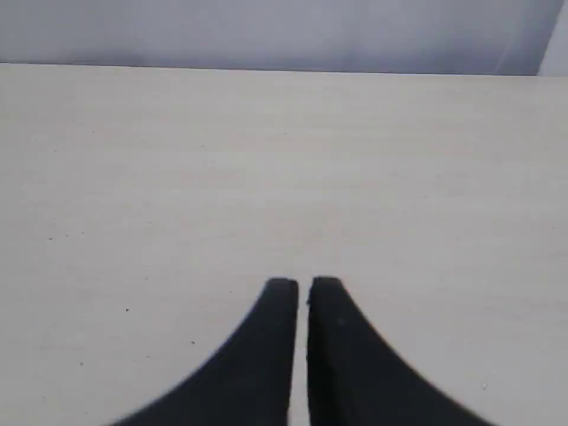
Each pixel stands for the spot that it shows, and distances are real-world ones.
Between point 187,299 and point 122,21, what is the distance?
44.6 centimetres

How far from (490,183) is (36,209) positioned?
0.379 metres

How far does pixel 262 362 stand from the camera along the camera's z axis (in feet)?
0.261

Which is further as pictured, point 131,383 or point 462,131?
point 462,131

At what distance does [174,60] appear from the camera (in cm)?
68.5

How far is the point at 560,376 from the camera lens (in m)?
0.303

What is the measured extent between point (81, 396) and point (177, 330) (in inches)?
2.47

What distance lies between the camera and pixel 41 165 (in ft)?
1.563

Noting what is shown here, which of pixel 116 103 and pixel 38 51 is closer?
pixel 116 103

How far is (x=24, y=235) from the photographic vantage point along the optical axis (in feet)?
1.308

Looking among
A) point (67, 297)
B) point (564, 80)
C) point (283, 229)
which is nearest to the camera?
point (67, 297)

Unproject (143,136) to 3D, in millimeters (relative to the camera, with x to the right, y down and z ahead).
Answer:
(-138, -76, 524)

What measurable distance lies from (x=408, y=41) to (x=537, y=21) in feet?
0.504

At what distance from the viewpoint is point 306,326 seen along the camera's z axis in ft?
0.361

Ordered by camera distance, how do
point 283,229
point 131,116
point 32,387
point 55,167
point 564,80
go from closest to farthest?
1. point 32,387
2. point 283,229
3. point 55,167
4. point 131,116
5. point 564,80

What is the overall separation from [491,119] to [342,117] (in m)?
0.160

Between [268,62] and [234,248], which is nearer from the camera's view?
[234,248]

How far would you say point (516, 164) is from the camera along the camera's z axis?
0.489 m

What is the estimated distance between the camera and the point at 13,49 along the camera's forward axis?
0.683 m

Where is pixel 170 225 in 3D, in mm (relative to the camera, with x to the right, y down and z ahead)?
(-88, 9, 410)

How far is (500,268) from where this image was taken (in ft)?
1.228

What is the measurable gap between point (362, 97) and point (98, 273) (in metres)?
0.365

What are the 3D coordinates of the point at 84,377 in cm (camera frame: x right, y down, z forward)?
(-11.0, 9.1, 30.0)
